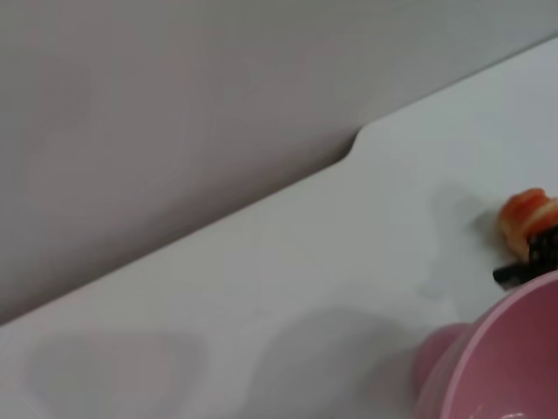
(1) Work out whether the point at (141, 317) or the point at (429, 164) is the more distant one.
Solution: The point at (429, 164)
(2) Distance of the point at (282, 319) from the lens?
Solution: Roughly 36.7 centimeters
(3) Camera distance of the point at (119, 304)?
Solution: Roughly 35.8 centimeters
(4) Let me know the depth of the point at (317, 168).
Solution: Roughly 50.2 centimeters
